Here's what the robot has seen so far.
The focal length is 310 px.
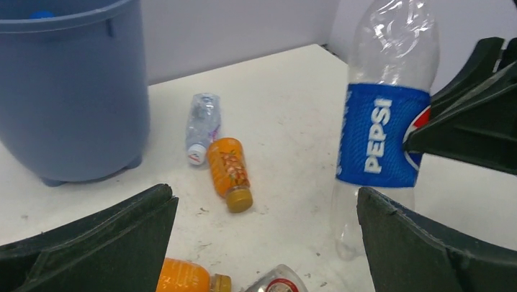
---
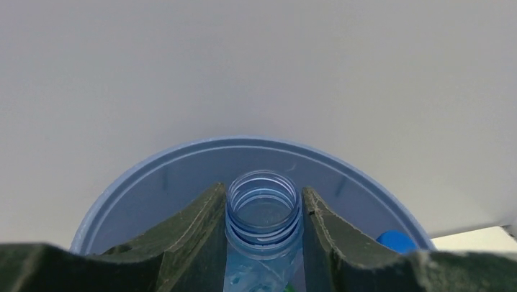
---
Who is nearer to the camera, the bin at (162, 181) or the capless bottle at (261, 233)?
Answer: That would be the capless bottle.
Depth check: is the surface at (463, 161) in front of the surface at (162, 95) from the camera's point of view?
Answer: no
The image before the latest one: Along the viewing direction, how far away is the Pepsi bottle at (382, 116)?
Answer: 8.6 inches, roughly.
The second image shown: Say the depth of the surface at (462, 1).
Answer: Its depth is about 11.4 inches.
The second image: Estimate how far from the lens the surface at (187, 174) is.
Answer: It's roughly 10.8 inches from the lens.
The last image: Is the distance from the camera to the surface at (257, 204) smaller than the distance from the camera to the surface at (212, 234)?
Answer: no
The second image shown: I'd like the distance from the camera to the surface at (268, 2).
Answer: I'd say 9.7 inches.
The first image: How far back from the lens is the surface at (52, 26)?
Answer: It's about 12.0 inches away.
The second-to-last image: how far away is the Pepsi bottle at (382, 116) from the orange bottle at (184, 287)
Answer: The distance is about 11.0 inches.
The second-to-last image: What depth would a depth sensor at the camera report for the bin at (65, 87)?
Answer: 14.1 inches from the camera.
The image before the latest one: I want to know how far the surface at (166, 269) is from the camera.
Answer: About 13.9 inches from the camera.
